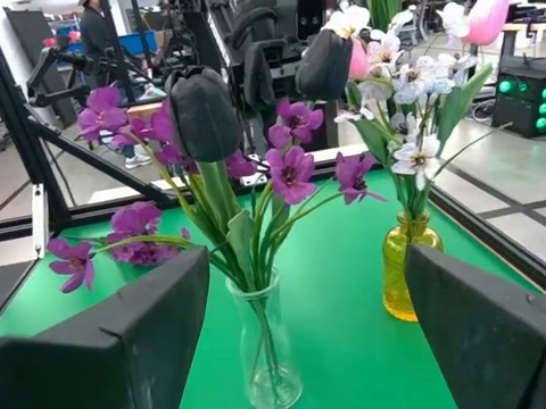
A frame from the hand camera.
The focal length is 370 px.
> How much more distant from the viewpoint is the point at <441, 191> than the dark bloom at <203, 114>? Roughly is fine.
537 millimetres
> From the camera, how far is the point at <491, 199>? Roughly is fine.
2576 millimetres
> Estimate the true distance between the point at <419, 249> and the dark bloom at <203, 114>. Roughly is fine.
107 millimetres
> Not the pixel distance, the real one: how far is the point at <491, 199> from the point at <540, 174>? Roughly is fine.
596 millimetres
> What's the distance to the point at <313, 355> from the camera position? Roughly is fine.
411 millimetres
